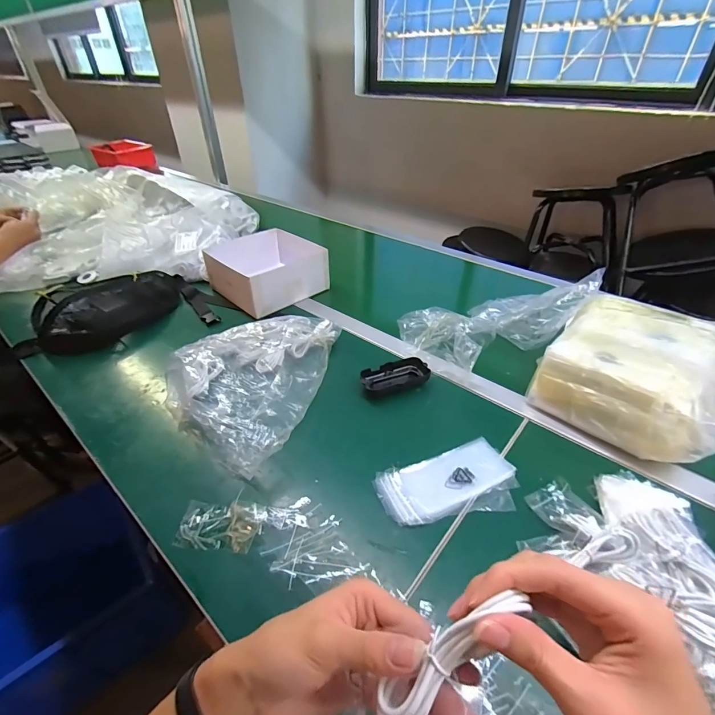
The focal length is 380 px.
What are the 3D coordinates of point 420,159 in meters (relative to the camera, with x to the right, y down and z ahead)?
(0.358, -1.125, 2.136)

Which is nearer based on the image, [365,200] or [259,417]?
[259,417]

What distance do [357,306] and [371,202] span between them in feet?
2.403

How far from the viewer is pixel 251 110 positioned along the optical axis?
1778mm

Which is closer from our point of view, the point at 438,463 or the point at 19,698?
the point at 438,463

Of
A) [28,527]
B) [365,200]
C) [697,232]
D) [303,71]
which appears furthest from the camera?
[365,200]

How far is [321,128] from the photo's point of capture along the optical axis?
2.108 meters

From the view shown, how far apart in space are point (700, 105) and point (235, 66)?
1.784 meters

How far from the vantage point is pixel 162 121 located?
219.9 cm

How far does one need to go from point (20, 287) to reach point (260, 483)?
89.7 centimetres

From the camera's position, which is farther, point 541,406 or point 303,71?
point 303,71

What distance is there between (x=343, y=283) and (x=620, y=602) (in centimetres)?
257.8

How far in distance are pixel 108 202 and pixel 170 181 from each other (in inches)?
7.77

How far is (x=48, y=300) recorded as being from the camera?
2.374 ft

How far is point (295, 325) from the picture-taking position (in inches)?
25.70

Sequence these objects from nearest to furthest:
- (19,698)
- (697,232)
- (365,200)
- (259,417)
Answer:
(259,417) → (19,698) → (697,232) → (365,200)

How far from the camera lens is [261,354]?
0.630 metres

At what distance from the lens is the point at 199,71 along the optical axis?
4.518ft

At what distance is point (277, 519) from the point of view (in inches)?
17.00

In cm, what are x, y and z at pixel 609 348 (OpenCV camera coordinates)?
(34.0, -1.2, 50.8)

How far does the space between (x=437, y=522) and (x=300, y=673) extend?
0.254 m

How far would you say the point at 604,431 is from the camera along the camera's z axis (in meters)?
0.494

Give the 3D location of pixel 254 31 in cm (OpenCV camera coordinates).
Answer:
(-43.1, -136.5, 157.6)
